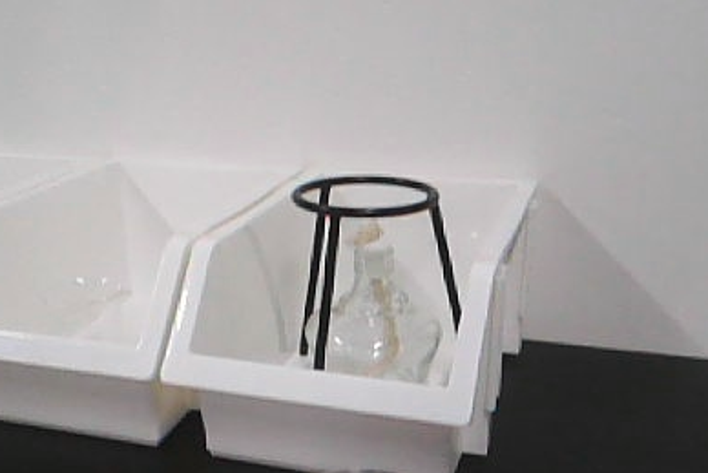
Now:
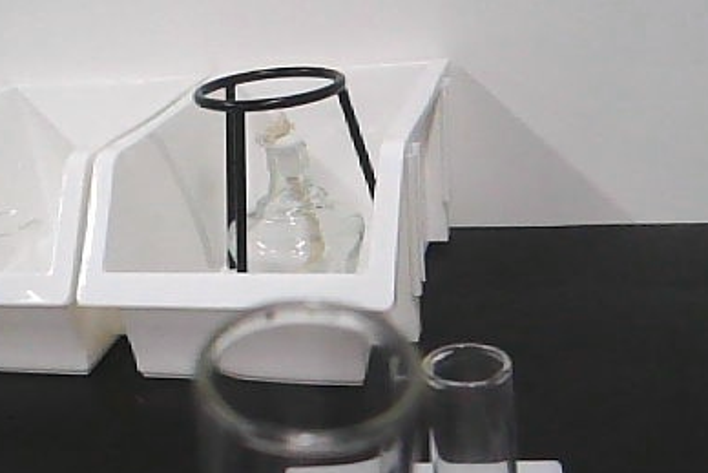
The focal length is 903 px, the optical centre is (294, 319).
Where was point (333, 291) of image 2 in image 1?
[410, 403]
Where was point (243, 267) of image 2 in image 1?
[321, 364]
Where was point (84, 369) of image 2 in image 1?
[155, 441]
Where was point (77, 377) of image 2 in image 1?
[147, 447]
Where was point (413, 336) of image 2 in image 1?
[480, 449]
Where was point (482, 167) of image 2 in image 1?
[559, 286]
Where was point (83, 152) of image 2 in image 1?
[181, 237]
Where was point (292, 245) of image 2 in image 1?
[369, 345]
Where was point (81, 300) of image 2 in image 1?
[163, 377]
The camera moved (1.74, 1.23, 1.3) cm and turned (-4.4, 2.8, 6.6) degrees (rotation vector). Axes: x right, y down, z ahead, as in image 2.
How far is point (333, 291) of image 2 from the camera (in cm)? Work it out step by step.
Match in image 1: (410, 403)
Lens distortion: small
With the camera's turn undone = (410, 403) rotated by (4.4, -2.8, -6.6) degrees = (370, 322)
Parallax in x = 370 - 333 = 37 px
Pixels from centre = 370 - 294 = 76 px
Depth = (focal length * move right - pixels from centre * move ahead) / parallax = (903 * 1.74 - 76 * 1.3) / 37 = (1571.22 - 98.8) / 37 = 1472.42 / 37 = 39.8 cm
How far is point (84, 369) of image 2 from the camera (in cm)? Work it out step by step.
Match in image 1: (155, 441)
Lens distortion: small
With the camera's turn undone = (155, 441) rotated by (4.4, -2.8, -6.6) degrees = (122, 390)
Parallax in x = 122 - 84 = 38 px
Pixels from centre = 122 - 294 = -172 px
Depth = (focal length * move right - pixels from centre * move ahead) / parallax = (903 * 1.74 - (-172) * 1.3) / 38 = (1571.22 - (-223.6)) / 38 = 1794.82 / 38 = 47.2 cm
